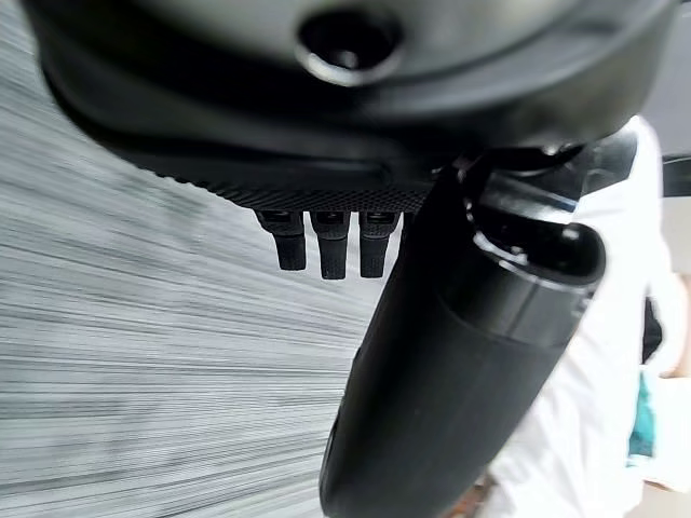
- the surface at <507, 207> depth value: 6.1 centimetres
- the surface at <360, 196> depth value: 8.5 centimetres
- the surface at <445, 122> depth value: 5.9 centimetres
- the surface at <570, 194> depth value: 6.3 centimetres
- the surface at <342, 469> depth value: 8.3 centimetres
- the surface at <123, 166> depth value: 40.5 centimetres
